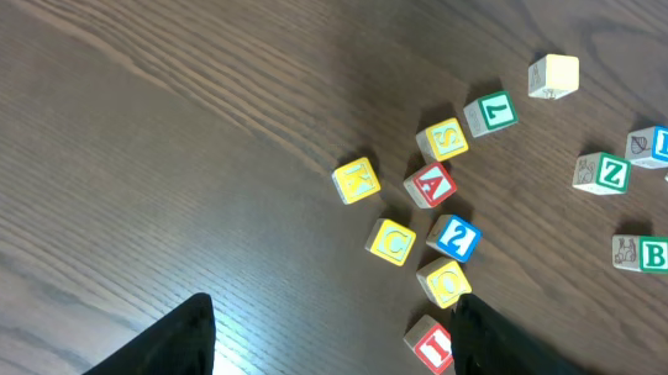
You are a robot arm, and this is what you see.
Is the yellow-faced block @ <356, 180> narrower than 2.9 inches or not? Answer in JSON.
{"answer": true}
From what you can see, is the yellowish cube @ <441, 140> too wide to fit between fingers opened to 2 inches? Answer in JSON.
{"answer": false}
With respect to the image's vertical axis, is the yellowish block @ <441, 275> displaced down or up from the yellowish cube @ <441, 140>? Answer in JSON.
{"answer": "down"}
